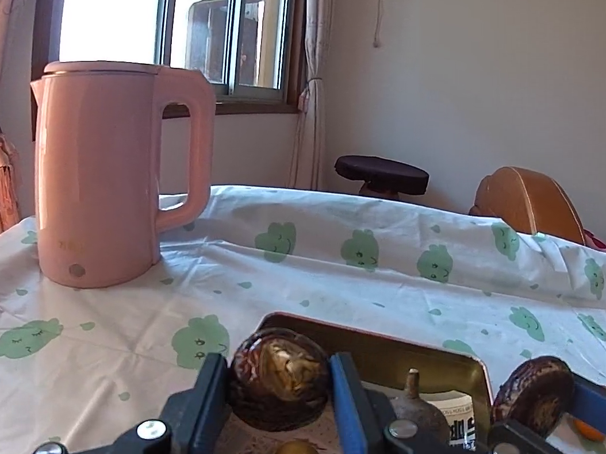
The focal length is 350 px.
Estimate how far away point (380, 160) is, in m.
2.193
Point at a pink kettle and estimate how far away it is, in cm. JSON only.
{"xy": [100, 112], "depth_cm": 25.2}
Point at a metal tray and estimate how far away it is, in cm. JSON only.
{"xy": [384, 359], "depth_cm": 21.8}
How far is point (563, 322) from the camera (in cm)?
31.7
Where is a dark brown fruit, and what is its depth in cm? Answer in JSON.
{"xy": [279, 385], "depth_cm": 10.7}
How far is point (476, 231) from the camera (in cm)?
39.8
